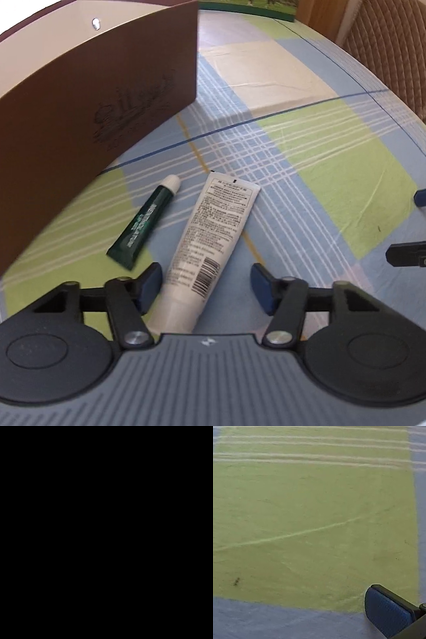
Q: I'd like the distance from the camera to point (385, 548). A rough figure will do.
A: Around 18 centimetres.
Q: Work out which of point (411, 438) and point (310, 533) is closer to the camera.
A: Point (310, 533).
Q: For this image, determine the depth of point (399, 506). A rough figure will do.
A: Around 19 centimetres.
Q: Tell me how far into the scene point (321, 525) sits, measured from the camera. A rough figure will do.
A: Around 19 centimetres.
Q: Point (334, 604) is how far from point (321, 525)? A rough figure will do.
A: Around 5 centimetres.
